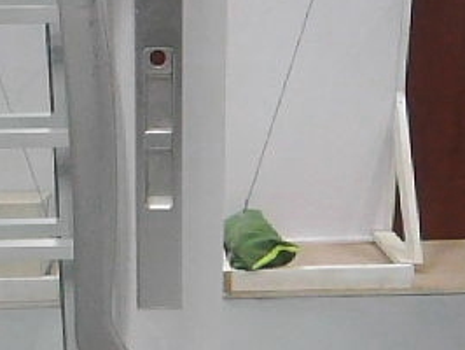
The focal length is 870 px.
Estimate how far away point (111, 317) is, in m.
0.506
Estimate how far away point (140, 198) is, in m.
0.495
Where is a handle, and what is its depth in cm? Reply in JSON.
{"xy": [104, 308], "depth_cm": 50.7}
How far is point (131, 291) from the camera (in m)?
0.514
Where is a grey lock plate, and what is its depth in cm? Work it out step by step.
Pixel: (159, 116)
Edge pixels: (137, 116), (180, 116)
Apparent span = 180 - 137 = 43 px
Physical span ~ 2.5 cm
Depth = focal length * physical span / apparent span = 870 * 2.5 / 43 = 50.6 cm
